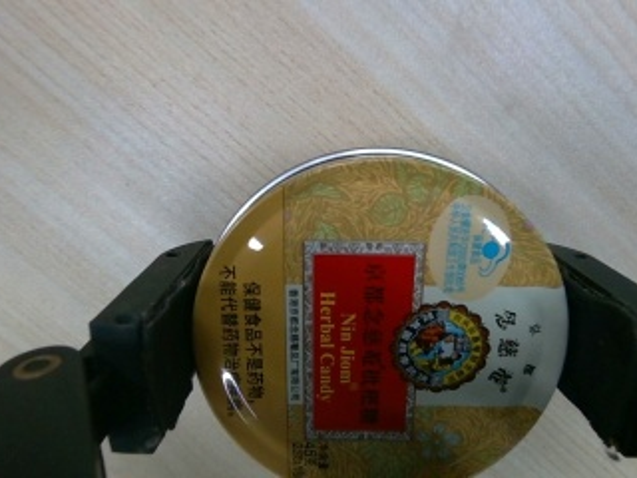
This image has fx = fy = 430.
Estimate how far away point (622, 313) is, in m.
0.065
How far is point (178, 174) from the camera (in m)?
0.107
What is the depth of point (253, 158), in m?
0.106
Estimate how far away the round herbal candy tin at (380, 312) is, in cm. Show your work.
True span ≈ 6.1 cm
Opposite edges: (196, 312), (566, 312)
Span in pixels = 566 - 196 = 370 px
Distance from the camera = focal length · true span / span in pixels = 430 · 6.1 / 370 = 7.1 cm
